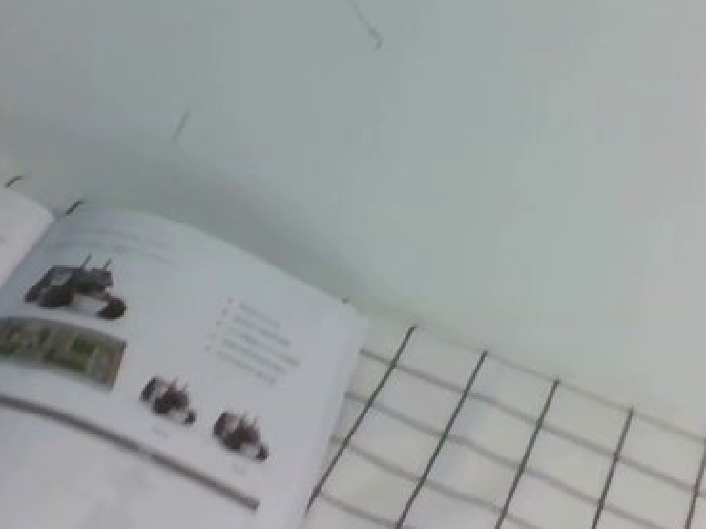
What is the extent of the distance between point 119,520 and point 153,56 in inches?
10.80

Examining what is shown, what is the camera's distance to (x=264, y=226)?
727mm

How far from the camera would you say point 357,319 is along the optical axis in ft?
2.343

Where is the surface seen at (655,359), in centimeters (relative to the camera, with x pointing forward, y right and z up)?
(68.0, 17.8, -5.6)

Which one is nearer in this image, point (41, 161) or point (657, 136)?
point (657, 136)

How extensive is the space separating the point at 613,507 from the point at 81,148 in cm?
39.6

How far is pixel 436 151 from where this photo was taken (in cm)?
64.2

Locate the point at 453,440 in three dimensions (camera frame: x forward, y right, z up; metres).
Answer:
(0.658, 0.057, -0.100)

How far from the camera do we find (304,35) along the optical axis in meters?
0.626

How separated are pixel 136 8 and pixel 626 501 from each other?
392mm

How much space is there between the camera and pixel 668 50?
553 millimetres

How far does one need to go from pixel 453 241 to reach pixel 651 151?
135mm

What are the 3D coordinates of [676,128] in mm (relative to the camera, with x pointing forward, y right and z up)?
(579, 162, 68)

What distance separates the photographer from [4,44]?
71.5 cm

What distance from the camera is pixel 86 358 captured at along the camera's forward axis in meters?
0.603

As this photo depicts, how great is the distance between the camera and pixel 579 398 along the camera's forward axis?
70.4cm

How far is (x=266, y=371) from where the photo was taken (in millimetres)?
644

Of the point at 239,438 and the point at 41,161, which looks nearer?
the point at 239,438

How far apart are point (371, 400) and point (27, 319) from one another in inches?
7.73

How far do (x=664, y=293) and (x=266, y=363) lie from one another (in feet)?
0.745
